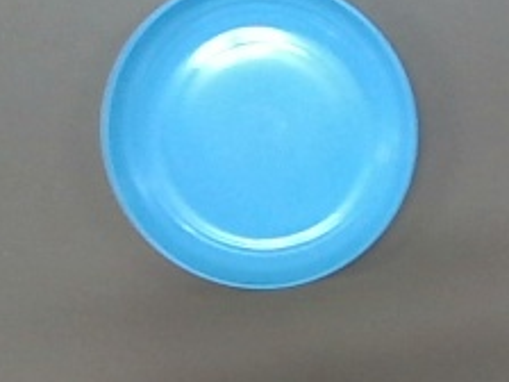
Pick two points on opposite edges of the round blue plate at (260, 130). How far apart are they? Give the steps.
True span ≈ 19.9 cm
Opposite edges: (101, 133), (416, 133)
Span in the image = 416 - 101 = 315 px
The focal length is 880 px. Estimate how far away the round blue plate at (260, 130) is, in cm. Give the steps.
Depth = focal length × true span / span in the image = 880 × 19.9 / 315 = 55.6 cm
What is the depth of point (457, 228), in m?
0.59
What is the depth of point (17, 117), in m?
0.58
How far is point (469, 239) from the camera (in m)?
0.59
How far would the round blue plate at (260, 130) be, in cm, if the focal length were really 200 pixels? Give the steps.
Depth = focal length × true span / span in the image = 200 × 19.9 / 315 = 12.6 cm
